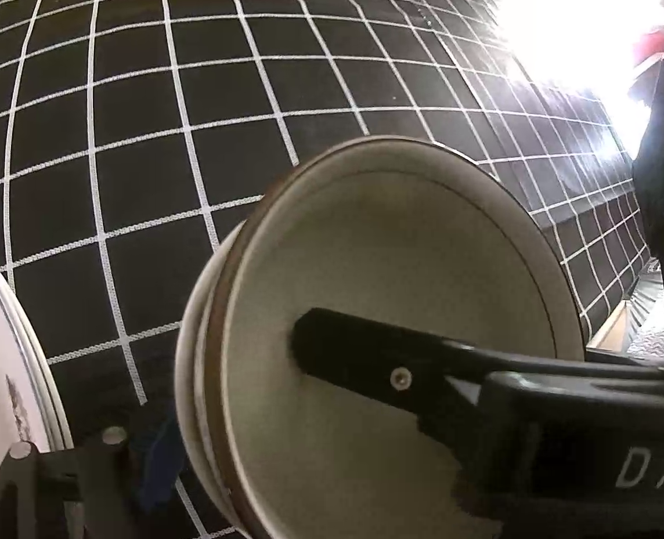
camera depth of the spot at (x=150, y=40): 14 cm
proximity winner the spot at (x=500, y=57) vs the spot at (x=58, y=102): The spot at (x=58, y=102)
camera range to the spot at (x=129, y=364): 11 cm
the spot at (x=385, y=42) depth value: 20 cm
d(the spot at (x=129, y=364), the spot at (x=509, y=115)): 29 cm
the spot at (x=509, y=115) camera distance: 24 cm
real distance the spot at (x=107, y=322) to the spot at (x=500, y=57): 37 cm
